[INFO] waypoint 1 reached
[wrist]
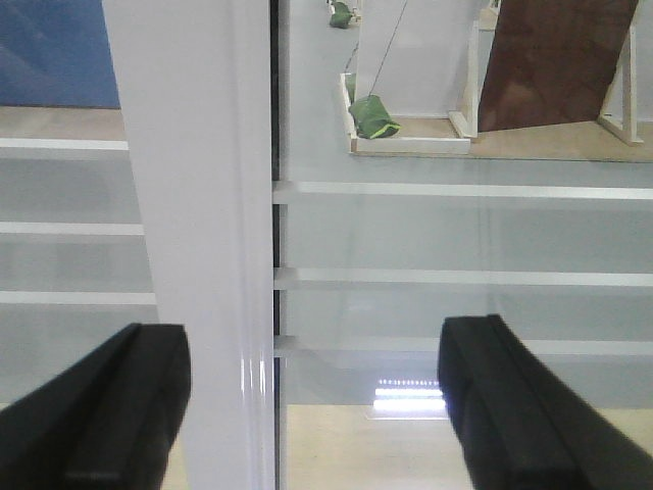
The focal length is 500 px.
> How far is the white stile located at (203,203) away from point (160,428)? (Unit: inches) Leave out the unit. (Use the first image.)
8.9
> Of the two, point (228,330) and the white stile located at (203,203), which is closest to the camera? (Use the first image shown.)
white stile located at (203,203)
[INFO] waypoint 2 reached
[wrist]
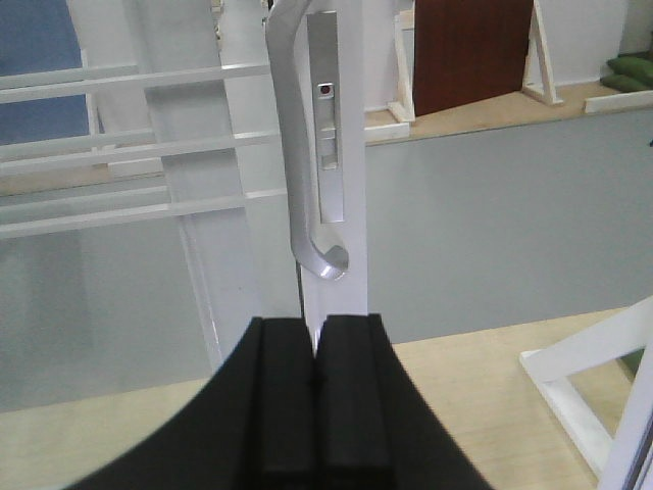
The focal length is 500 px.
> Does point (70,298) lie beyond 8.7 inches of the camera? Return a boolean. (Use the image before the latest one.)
true
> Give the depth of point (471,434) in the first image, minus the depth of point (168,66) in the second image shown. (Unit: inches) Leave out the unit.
-14.6
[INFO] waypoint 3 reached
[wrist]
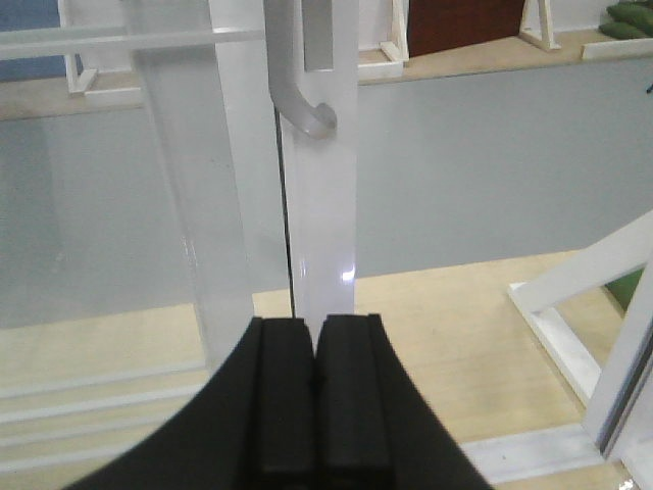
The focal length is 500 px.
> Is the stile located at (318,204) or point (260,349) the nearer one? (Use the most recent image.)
point (260,349)
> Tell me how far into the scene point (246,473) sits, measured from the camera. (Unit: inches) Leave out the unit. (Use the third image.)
2.7
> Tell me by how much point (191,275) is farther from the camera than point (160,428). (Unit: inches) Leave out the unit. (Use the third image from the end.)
9.6
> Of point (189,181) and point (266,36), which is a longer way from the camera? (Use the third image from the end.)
point (189,181)
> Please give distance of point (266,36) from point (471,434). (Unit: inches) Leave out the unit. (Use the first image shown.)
8.7
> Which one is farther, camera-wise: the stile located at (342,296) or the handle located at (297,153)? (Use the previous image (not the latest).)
stile
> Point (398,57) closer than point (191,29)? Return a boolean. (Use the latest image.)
false
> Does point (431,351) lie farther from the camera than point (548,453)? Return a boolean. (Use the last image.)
true
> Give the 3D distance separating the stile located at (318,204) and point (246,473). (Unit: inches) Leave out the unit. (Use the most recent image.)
19.3
